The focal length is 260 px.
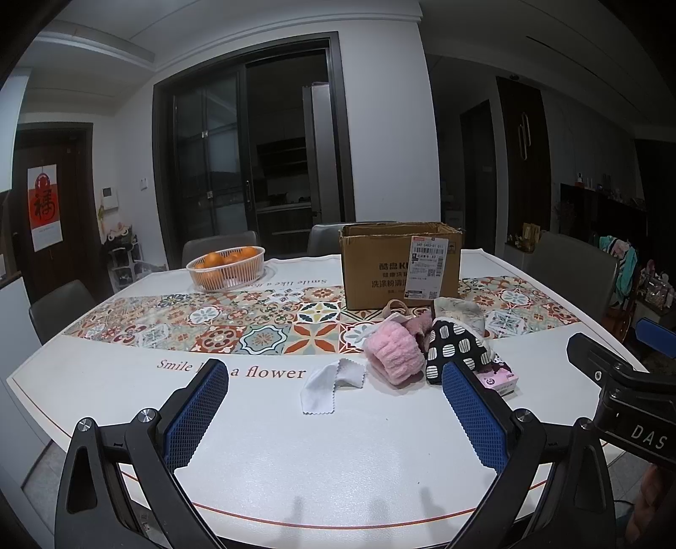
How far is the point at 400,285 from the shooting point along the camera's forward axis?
1.613 ft

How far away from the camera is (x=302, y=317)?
1.697 ft

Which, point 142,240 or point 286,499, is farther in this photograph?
point 142,240

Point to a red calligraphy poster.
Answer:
(44, 207)

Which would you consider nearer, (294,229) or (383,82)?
(383,82)

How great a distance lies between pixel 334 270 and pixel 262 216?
315.1cm

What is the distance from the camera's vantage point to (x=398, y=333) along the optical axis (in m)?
0.313

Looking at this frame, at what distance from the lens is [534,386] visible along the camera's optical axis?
259 millimetres

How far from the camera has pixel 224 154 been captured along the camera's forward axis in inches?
65.23

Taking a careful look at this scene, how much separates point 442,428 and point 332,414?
0.421ft

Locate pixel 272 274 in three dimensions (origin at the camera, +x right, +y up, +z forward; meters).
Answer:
(-0.199, 0.042, 0.809)

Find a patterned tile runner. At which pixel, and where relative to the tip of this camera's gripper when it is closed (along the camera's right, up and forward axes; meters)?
(237,325), offset (-0.200, -0.044, 0.372)

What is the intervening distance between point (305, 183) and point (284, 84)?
5.926 feet

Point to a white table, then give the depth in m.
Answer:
(127, 393), 0.295 m

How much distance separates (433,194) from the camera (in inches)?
62.39

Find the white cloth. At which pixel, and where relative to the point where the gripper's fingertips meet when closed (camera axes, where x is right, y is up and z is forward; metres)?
(332, 387), offset (-0.003, -0.093, 0.186)

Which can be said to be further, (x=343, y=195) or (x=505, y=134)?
(x=505, y=134)

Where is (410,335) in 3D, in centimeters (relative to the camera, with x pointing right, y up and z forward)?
(9.5, -6.0, 31.3)

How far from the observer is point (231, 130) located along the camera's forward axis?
5.192 ft

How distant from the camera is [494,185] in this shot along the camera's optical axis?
2504 millimetres

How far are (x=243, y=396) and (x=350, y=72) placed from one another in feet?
6.168
